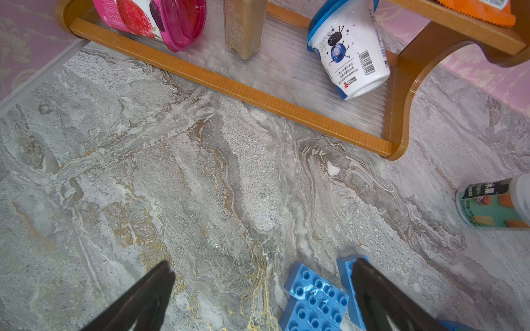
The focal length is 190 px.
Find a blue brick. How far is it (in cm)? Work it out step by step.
Pixel: (308, 287)
Endpoints: (290, 275), (344, 313)
Span in the image = √((344 − 290)² + (313 − 275)²) = 66 px
Physical span ≈ 6.8 cm
Distance from the camera = focal length × physical span / span in the image = 190 × 6.8 / 66 = 19.6 cm
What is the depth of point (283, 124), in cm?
27.4
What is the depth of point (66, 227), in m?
0.19
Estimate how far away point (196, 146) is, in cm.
24.1
